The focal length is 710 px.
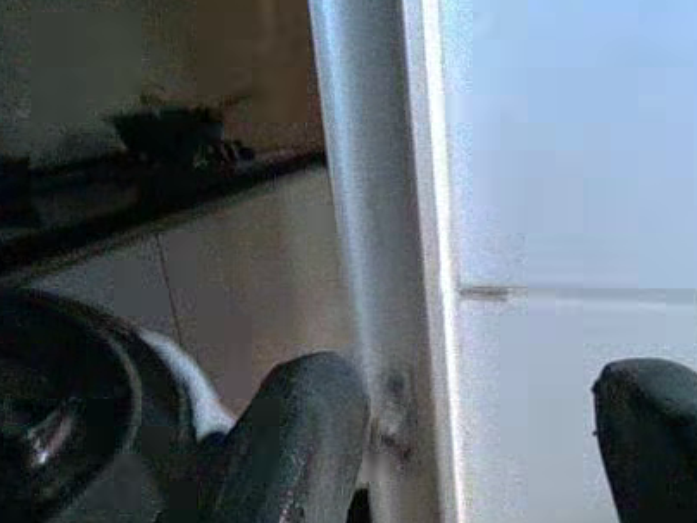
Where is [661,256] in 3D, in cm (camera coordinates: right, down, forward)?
(12.7, -0.2, 27.4)

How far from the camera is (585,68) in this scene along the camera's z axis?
0.865ft

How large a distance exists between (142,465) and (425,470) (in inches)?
6.03

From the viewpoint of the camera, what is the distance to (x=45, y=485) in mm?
218

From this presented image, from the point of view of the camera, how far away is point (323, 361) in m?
0.096

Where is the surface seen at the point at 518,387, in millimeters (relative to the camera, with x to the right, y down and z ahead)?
(79, 59, 316)

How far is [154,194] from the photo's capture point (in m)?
1.005

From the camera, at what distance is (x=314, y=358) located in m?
0.098

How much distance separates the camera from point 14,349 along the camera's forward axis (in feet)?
0.920

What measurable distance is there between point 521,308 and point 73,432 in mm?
183

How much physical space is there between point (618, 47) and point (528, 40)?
34 millimetres

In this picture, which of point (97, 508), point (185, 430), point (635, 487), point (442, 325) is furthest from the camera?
point (442, 325)

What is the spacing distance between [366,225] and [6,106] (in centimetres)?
86.3

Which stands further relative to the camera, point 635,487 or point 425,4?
point 425,4

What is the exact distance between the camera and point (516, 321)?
0.306 metres

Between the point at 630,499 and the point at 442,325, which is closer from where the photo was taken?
the point at 630,499

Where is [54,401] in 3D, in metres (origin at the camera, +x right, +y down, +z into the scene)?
(-0.104, 0.050, 0.256)

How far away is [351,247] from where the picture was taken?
12.17 inches

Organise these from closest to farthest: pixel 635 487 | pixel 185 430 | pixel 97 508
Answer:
pixel 635 487 < pixel 97 508 < pixel 185 430

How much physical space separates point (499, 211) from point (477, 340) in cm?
6.2

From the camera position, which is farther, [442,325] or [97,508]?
[442,325]

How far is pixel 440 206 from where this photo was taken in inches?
11.61
